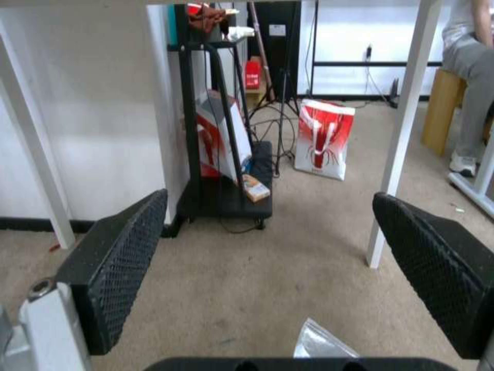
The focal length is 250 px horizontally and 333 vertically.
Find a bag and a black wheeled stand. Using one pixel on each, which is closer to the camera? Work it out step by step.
Bag: pixel (324, 122), depth: about 138.4 cm
Black wheeled stand: pixel (215, 197), depth: about 117.0 cm
Compare the depths: 117.0 < 138.4
Closer: black wheeled stand
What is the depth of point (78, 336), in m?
0.061
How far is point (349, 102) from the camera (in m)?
2.846
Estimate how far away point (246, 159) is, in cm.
125.4
